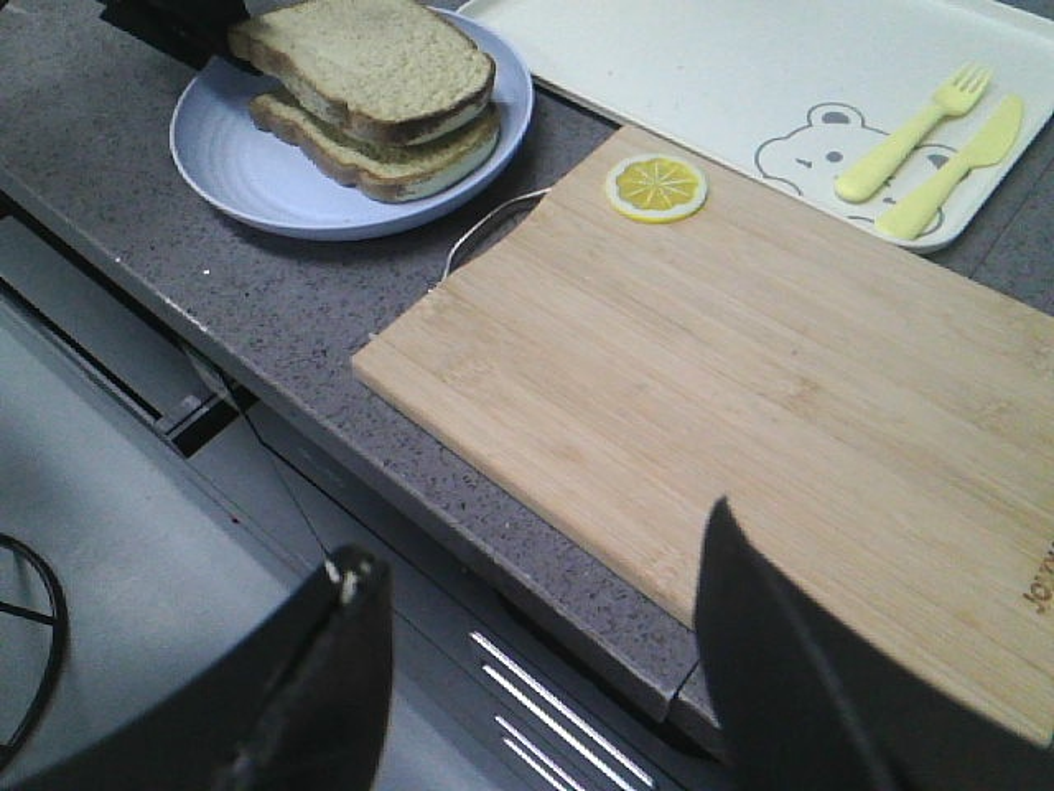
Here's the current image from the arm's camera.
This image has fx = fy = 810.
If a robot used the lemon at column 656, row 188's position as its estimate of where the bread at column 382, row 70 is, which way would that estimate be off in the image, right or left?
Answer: Right
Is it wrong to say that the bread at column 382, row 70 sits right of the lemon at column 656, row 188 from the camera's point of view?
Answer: Yes
